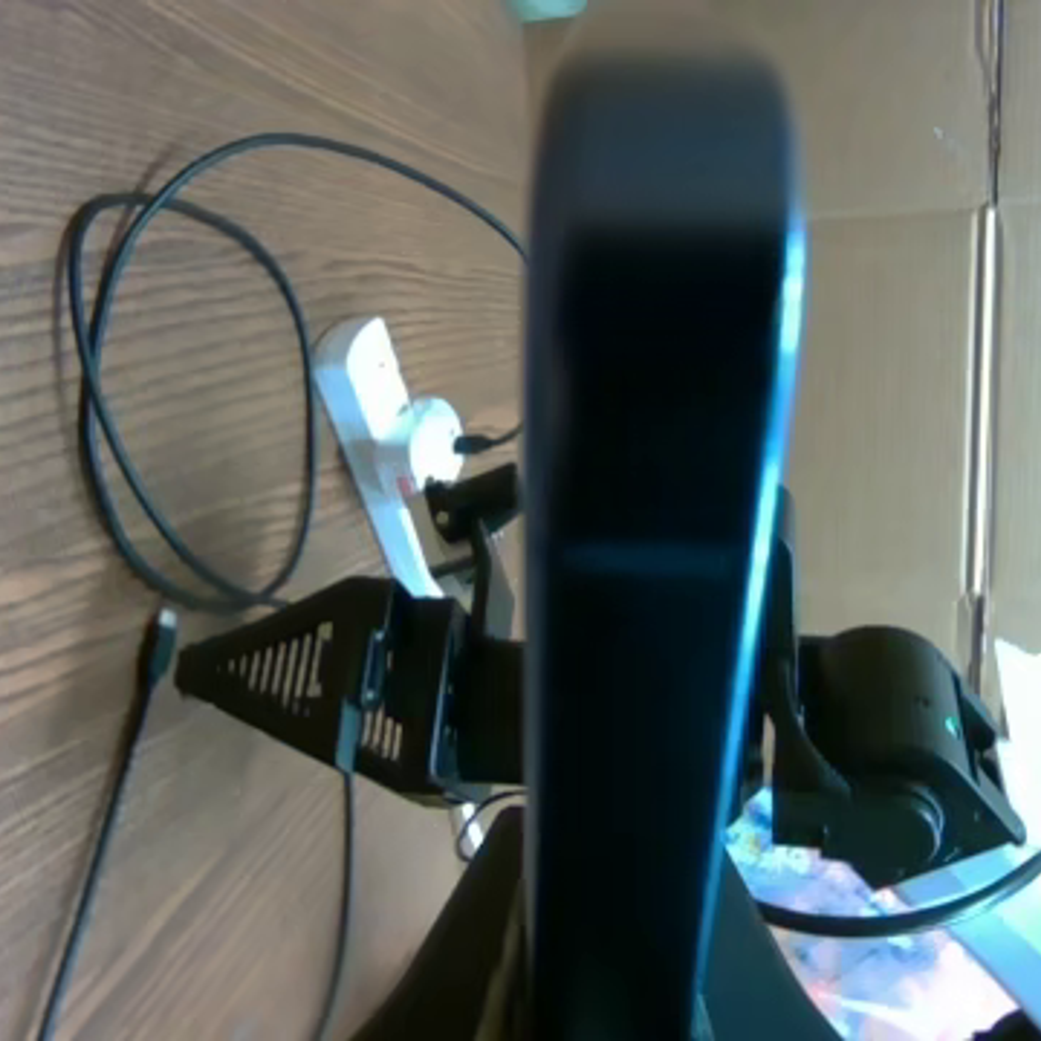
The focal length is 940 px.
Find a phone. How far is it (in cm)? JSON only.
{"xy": [657, 435], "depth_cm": 4.4}
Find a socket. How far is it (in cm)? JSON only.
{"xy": [386, 446], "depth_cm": 55.1}
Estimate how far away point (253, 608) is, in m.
0.47
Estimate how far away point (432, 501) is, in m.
0.40
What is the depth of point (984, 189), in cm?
89.5
